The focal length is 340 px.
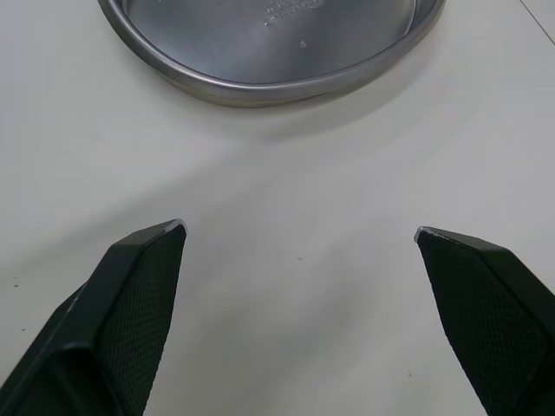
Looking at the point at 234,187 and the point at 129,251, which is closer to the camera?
the point at 129,251

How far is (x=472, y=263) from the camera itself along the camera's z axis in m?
0.075

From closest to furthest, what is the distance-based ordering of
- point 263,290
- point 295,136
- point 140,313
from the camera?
point 140,313 < point 263,290 < point 295,136

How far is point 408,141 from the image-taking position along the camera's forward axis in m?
0.168

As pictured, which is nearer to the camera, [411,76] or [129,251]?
[129,251]

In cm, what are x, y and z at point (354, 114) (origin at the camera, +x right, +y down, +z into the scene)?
(3.7, -4.7, 16.7)

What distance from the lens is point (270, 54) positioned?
171mm

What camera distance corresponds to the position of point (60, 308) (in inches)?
2.40

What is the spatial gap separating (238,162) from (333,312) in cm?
7.5

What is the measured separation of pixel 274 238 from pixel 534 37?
0.656 feet

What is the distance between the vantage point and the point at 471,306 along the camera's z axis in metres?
0.076

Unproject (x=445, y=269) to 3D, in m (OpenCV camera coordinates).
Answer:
(0.043, 0.015, 0.087)

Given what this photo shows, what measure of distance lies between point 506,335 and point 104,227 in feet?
0.430

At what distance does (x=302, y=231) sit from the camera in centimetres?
14.5

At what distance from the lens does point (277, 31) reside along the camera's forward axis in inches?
6.89

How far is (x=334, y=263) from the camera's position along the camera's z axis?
140 mm

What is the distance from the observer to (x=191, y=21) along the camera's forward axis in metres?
0.167

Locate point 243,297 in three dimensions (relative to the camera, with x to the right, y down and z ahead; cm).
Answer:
(-1.3, 3.3, 12.8)

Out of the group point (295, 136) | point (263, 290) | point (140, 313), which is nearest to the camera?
point (140, 313)

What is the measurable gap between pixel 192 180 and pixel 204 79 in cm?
4.3

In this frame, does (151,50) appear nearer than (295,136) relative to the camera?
Yes

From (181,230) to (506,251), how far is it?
8.2cm

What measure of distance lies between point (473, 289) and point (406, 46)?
0.128 metres
